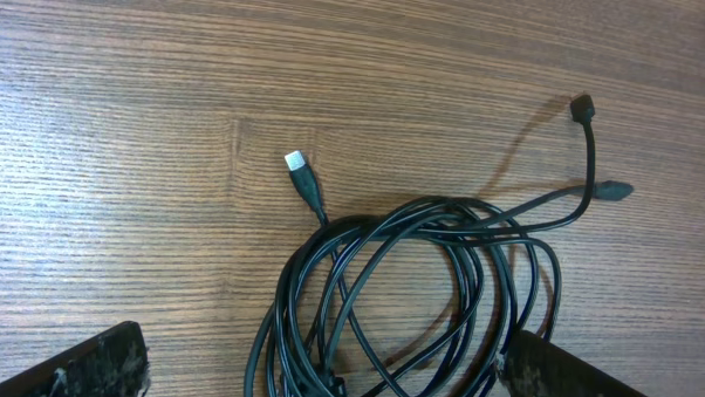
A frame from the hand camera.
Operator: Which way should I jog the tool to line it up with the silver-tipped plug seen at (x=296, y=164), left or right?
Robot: Left
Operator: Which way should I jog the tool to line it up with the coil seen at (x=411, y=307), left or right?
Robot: Right
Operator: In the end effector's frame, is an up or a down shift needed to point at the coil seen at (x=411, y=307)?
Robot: Down
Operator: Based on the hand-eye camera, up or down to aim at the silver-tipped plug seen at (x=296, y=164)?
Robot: Up
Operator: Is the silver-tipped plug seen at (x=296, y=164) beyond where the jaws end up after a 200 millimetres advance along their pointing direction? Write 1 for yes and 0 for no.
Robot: 0
